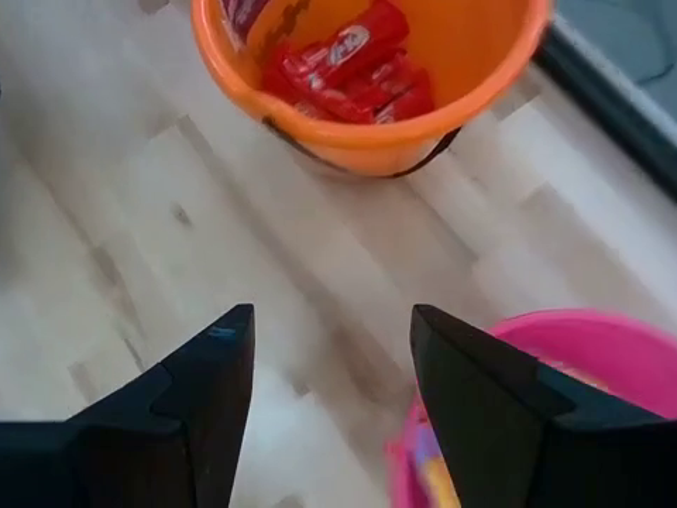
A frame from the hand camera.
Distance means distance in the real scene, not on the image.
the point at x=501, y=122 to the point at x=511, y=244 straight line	0.091 meters.
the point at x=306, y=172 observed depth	0.336 meters.
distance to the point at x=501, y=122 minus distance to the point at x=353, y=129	0.143 meters.
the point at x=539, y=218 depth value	0.328 meters.
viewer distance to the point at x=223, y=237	0.327 meters.
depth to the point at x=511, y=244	0.324 meters.
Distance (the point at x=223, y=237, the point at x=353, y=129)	0.162 meters.
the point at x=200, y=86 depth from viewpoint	0.352 meters.
